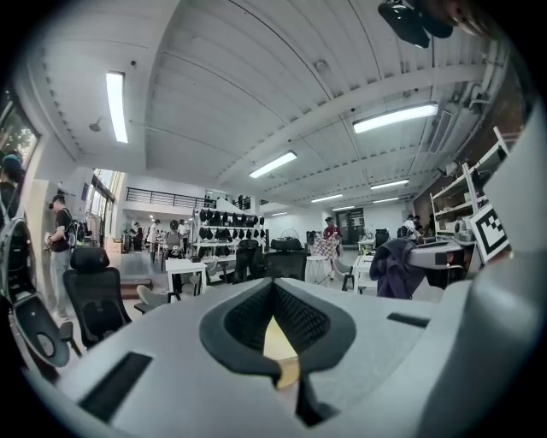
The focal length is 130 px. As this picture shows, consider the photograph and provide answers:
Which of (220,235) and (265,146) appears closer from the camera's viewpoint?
(265,146)

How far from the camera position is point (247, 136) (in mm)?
2048

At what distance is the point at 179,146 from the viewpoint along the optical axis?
2015mm

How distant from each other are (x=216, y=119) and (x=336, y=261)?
9.543 feet

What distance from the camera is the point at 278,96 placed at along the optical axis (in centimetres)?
130.4

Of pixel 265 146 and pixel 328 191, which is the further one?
pixel 328 191

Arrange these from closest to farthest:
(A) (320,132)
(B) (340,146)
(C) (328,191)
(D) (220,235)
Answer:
(A) (320,132)
(B) (340,146)
(D) (220,235)
(C) (328,191)

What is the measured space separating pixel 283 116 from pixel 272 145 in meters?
0.56

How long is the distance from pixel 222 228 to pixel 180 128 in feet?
7.65

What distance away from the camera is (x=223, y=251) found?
304.3cm

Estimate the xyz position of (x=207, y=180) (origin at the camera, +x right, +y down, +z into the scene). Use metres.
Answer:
(-1.905, -1.053, 3.487)

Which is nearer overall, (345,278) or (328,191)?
(345,278)

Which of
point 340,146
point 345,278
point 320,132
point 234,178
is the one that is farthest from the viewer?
point 234,178

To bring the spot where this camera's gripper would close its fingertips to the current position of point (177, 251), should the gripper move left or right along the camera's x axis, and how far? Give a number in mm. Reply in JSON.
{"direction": "left", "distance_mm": 1971}

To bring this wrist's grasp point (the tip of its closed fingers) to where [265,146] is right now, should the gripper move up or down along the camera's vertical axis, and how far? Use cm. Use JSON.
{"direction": "up", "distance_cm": 131.8}

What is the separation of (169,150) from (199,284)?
2657 mm

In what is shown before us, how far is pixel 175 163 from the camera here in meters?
2.54

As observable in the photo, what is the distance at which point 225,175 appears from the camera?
10.620ft

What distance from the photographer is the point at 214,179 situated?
3.62 metres

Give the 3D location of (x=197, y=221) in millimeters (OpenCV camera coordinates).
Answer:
(-1804, 127, 2842)

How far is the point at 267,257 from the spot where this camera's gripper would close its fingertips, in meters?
1.50

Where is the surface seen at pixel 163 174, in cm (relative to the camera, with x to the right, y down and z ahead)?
(-276.9, -104.7, 263.9)

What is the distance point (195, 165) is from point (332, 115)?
9.952ft

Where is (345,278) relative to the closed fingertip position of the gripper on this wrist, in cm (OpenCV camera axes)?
(102.1, 82.4, 144.7)

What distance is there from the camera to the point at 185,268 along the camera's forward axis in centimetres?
162.1

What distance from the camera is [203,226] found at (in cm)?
275.4

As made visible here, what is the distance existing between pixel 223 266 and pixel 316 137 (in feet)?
9.60
